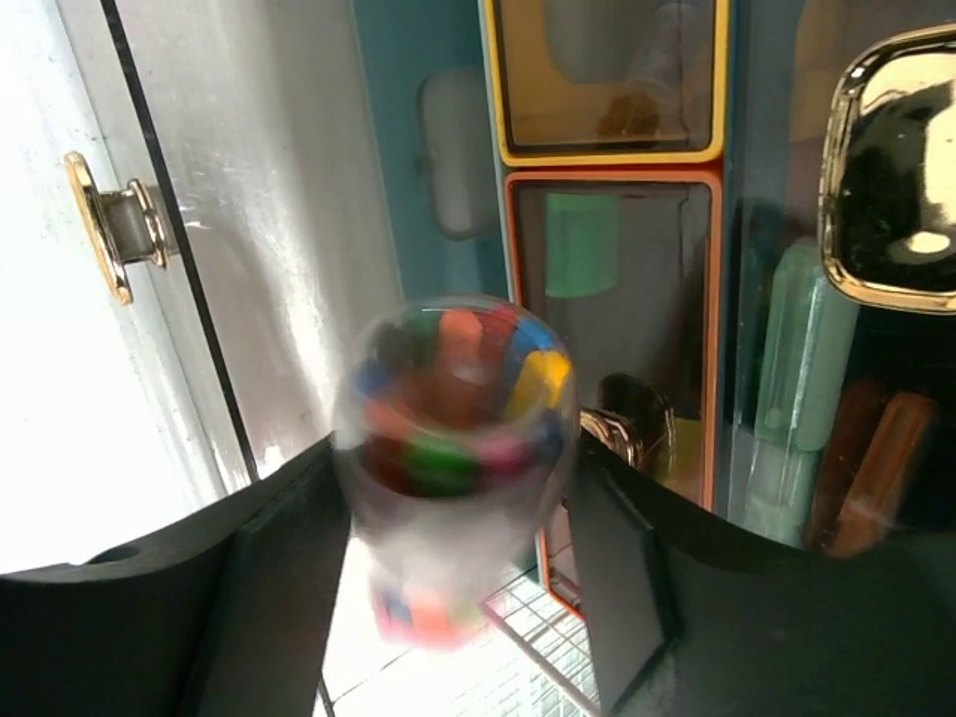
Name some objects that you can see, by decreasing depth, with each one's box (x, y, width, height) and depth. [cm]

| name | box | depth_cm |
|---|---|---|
| brown marker | [826, 393, 112, 164] | 18.6 |
| green cup | [545, 193, 75, 106] | 15.8 |
| orange-rimmed storage bin | [505, 169, 218, 442] | 15.0 |
| orange-rimmed storage bin | [485, 0, 244, 167] | 14.2 |
| brown marker | [478, 306, 40, 114] | 13.7 |
| brown marker | [429, 309, 58, 121] | 13.0 |

